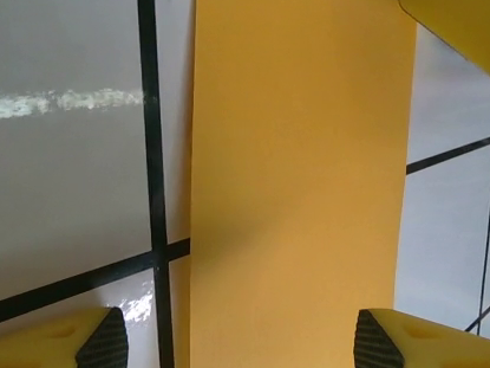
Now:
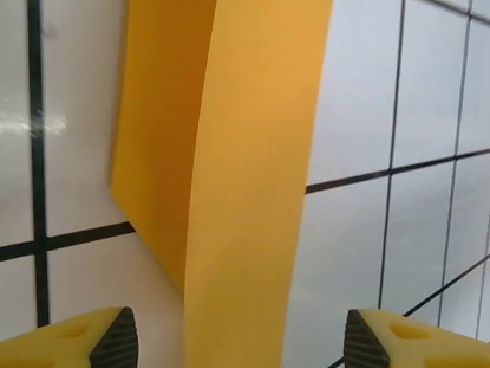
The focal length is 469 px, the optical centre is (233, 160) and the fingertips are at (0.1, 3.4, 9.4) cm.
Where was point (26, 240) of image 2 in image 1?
[146, 250]
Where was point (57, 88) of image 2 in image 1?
[173, 54]
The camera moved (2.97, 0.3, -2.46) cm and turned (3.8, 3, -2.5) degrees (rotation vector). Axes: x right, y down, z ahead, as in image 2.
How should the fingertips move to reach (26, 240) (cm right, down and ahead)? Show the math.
In image 1: (146, 250)
Lens distortion: small
Without the rotation = (146, 250) rotated by (-3.8, -3, 2.5) degrees = (114, 279)
Disparity in x = 114 - 26 = 88 px
Pixels from centre = 114 - 233 = -119 px
Depth = (focal length * move right - pixels from centre * move ahead) / disparity = (469 * 2.97 - (-119) * (-2.46)) / 88 = (1392.93 - 292.74) / 88 = 1100.19 / 88 = 12.5 cm
Right of the camera = (x - centre x) * depth / focal length = (26 - 233) * 12.5 / 469 = -5.5 cm
Down from the camera = (y - centre y) * depth / focal length = (240 - 160) * 12.5 / 469 = 2.1 cm
From the fingertips = (right, down, depth) - fingertips = (-5.5, 2.1, 12.5) - (0.1, 3.4, 9.4) = (-5.6, -1.3, 3.1) cm
Would closing now pinch that exact spot? no
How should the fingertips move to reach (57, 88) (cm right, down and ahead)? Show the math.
In image 1: (173, 54)
Lens distortion: small
Without the rotation = (173, 54) rotated by (-3.8, -3, 2.5) degrees = (153, 83)
Disparity in x = 153 - 57 = 96 px
Pixels from centre = 153 - 233 = -80 px
Depth = (focal length * move right - pixels from centre * move ahead) / disparity = (469 * 2.97 - (-80) * (-2.46)) / 96 = (1392.93 - 196.8) / 96 = 1196.13 / 96 = 12.5 cm
Right of the camera = (x - centre x) * depth / focal length = (57 - 233) * 12.5 / 469 = -4.7 cm
Down from the camera = (y - centre y) * depth / focal length = (88 - 160) * 12.5 / 469 = -1.9 cm
From the fingertips = (right, down, depth) - fingertips = (-4.7, -1.9, 12.5) - (0.1, 3.4, 9.4) = (-4.8, -5.3, 3.1) cm
Would closing now pinch that exact spot? no
